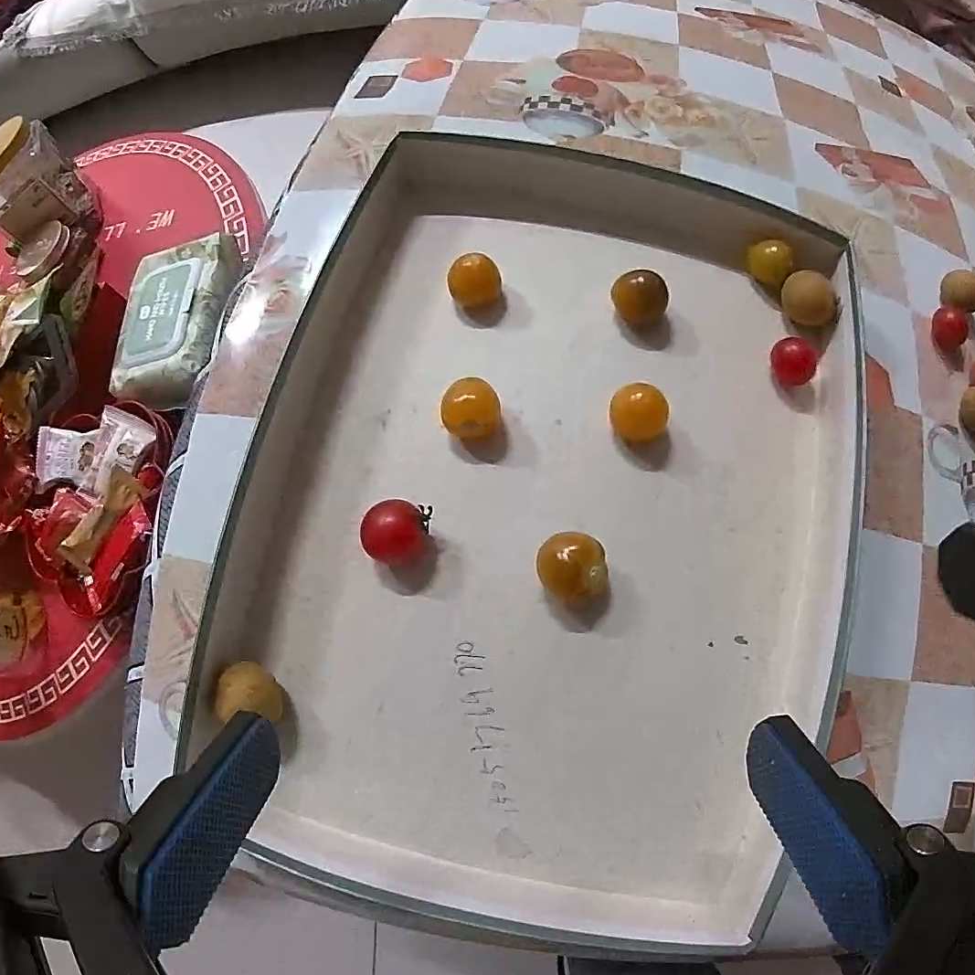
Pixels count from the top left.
Judging by the image, how wide do you think the glossy red tomato at (396,530) is?
=> The physical width of the glossy red tomato at (396,530) comes out to 23 mm.
Using depth, how far is the glossy red tomato at (396,530) from the dull brown longan at (809,297)?
=> Straight-line distance, the glossy red tomato at (396,530) to the dull brown longan at (809,297): 191 mm.
